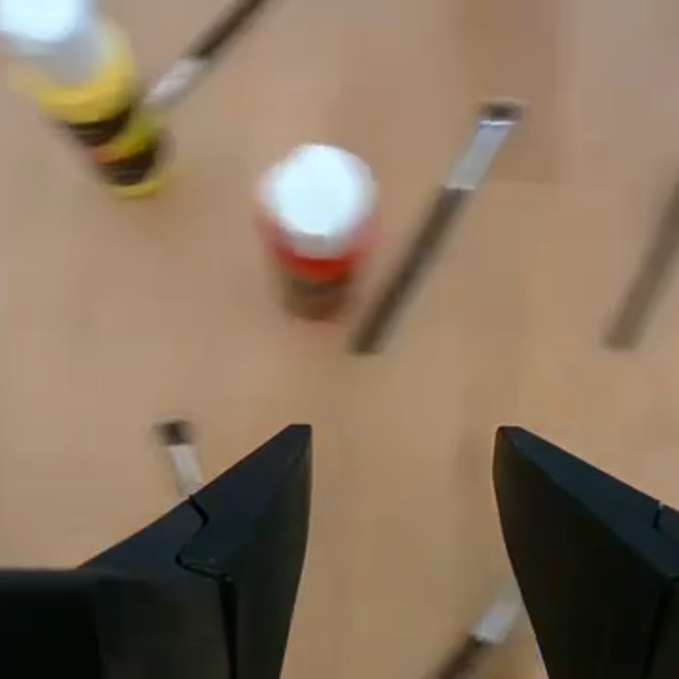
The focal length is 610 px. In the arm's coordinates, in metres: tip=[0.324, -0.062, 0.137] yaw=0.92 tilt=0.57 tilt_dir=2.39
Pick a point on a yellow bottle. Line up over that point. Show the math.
Yellow bottle: pixel (85, 85)
Where the gripper would land: (349, 468)
Error right in the image ≈ -0.087 m
Error up in the image ≈ 0.115 m
Image right, in the arm's axes = (cos(yaw), sin(yaw)) = (cos(0.92), sin(0.92)) = (0.606, 0.796)
Image up, in the arm's axes = (-sin(yaw), cos(yaw)) = (-0.796, 0.606)
Move = error right × image right + error up × image up = -0.087 × (0.606, 0.796) + 0.115 × (-0.796, 0.606) = (-0.144, 0.000) m
New position = tip + move = (0.324, -0.062) + (-0.144, 0.000) = (0.180, -0.062) m
Distance to move = √((-0.144)² + 0.000²) = 0.144 m
Already lined up (within 0.02 m)? 0.144 ≥ 0.02, so no
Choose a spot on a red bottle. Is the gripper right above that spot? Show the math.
Red bottle: pixel (319, 223)
Where the gripper would land: (349, 468)
Error right in the image ≈ -0.015 m
Error up in the image ≈ 0.063 m
Image right, in the arm's axes = (cos(yaw), sin(yaw)) = (cos(0.92), sin(0.92)) = (0.606, 0.796)
Image up, in the arm's axes = (-sin(yaw), cos(yaw)) = (-0.796, 0.606)
Move = error right × image right + error up × image up = -0.015 × (0.606, 0.796) + 0.063 × (-0.796, 0.606) = (-0.059, 0.026) m
New position = tip + move = (0.324, -0.062) + (-0.059, 0.026) = (0.265, -0.036) m
Distance to move = √((-0.059)² + 0.026²) = 0.064 m
Lined up (within 0.02 m)? 0.064 ≥ 0.02, so no
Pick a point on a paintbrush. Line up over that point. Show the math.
Paintbrush: pixel (425, 225)
Where the gripper would land: (349, 468)
Error right in the image ≈ 0.033 m
Error up in the image ≈ 0.105 m
Image right, in the arm's axes = (cos(yaw), sin(yaw)) = (cos(0.92), sin(0.92)) = (0.606, 0.796)
Image up, in the arm's axes = (-sin(yaw), cos(yaw)) = (-0.796, 0.606)
Move = error right × image right + error up × image up = 0.033 × (0.606, 0.796) + 0.105 × (-0.796, 0.606) = (-0.064, 0.090) m
New position = tip + move = (0.324, -0.062) + (-0.064, 0.090) = (0.260, 0.028) m
Distance to move = √((-0.064)² + 0.090²) = 0.110 m
Already lined up (within 0.02 m)? 0.110 ≥ 0.02, so no
